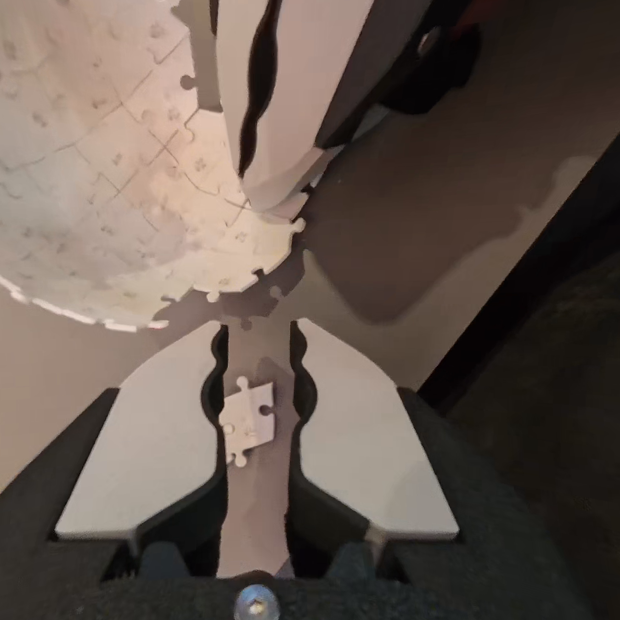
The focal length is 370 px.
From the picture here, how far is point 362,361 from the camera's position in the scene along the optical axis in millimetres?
105

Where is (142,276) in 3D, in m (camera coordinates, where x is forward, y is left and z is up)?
(0.151, 0.072, 0.013)

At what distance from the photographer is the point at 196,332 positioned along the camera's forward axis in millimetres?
113

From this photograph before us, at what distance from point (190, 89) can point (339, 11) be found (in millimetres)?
94

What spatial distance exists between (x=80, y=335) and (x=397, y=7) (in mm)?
195

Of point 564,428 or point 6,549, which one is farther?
point 564,428

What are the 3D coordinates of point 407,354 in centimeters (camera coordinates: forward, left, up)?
(16.0, -3.9, -2.0)

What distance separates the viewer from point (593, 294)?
0.530 ft

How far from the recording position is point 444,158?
6.47 inches

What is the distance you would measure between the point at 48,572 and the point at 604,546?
16.7cm

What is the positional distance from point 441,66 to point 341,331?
0.308ft

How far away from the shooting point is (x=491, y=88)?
0.536ft

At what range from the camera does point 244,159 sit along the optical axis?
15.0cm

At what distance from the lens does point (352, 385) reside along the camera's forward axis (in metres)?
0.095

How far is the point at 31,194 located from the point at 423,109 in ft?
0.462

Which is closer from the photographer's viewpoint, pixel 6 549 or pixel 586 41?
pixel 6 549

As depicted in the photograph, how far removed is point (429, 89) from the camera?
126 mm

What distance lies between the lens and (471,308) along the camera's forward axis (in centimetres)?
15.7

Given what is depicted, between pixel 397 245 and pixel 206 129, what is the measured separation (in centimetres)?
10.1

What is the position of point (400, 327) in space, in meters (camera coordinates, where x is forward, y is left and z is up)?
(0.162, -0.036, -0.009)
